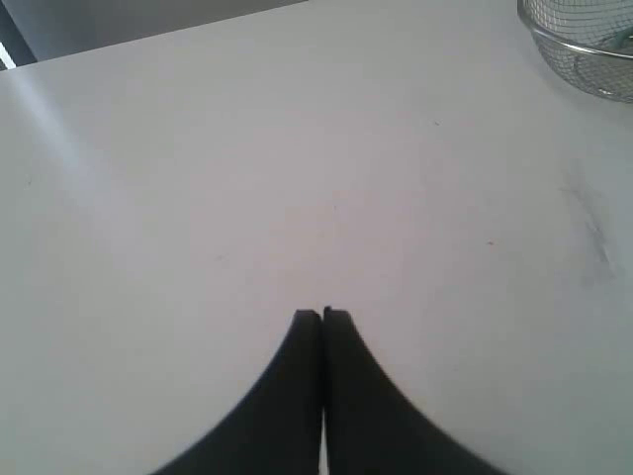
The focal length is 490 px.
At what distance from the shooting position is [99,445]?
0.818 feet

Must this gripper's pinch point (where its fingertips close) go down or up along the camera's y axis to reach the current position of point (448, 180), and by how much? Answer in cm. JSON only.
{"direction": "up", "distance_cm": 5.8}

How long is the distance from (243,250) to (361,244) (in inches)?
3.25

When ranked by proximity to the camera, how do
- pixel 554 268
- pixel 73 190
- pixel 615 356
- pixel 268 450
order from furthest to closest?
pixel 73 190
pixel 554 268
pixel 615 356
pixel 268 450

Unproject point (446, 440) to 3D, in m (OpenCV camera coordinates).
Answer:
(0.018, 0.030, 0.066)

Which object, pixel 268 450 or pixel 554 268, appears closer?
pixel 268 450

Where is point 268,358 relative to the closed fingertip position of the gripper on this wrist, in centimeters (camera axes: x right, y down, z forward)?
(-2.7, 4.7, 15.1)

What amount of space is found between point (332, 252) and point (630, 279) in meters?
0.17

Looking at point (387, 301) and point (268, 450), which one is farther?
point (387, 301)

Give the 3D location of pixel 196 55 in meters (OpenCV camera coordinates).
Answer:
(-0.149, -0.200, 0.615)

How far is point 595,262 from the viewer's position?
282 mm

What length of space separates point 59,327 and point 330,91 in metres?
0.32

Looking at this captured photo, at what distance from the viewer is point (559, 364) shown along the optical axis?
240mm

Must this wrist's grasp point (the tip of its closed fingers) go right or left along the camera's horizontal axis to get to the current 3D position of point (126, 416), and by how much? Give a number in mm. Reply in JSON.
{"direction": "left", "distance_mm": 101}

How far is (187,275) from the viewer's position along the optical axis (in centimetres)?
33.1

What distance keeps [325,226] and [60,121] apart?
37.1 cm

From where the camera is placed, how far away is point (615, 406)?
0.22 meters

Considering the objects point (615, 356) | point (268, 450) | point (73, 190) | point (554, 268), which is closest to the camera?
point (268, 450)

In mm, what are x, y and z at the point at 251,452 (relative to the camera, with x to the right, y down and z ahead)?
(-8, 30, 63)

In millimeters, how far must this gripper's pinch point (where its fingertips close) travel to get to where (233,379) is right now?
162

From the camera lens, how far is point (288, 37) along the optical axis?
23.87 inches

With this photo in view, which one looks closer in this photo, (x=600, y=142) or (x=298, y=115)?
(x=600, y=142)

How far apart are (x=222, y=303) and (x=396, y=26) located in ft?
1.33

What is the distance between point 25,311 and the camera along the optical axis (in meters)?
0.33

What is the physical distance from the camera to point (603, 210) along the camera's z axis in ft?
1.02

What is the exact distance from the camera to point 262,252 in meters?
0.34
